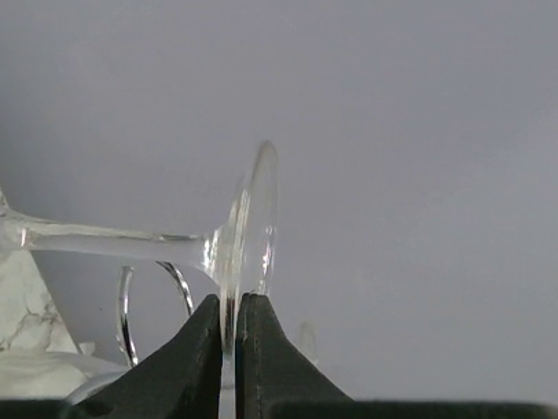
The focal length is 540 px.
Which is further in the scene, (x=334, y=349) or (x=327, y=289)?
(x=334, y=349)

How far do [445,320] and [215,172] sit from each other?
26.9cm

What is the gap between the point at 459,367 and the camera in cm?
56.2

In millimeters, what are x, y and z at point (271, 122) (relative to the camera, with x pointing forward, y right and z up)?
(456, -7, 72)

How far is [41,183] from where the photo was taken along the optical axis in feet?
1.62

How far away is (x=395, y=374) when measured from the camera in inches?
22.68

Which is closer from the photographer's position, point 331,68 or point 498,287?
point 331,68

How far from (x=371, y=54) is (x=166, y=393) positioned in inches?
15.14

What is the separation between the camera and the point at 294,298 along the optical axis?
540 mm

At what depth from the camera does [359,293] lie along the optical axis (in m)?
0.53

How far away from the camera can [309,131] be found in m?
0.46

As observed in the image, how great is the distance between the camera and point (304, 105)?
44.6 centimetres

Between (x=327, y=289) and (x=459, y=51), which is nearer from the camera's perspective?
(x=459, y=51)

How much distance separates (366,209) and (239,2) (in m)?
0.20

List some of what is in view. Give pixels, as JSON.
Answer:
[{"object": "wine glass", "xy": [102, 235]}]

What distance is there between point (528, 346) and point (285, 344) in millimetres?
515

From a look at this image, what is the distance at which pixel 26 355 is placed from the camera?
45.5 centimetres

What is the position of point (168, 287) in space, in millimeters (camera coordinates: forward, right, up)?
(547, -114, -81)
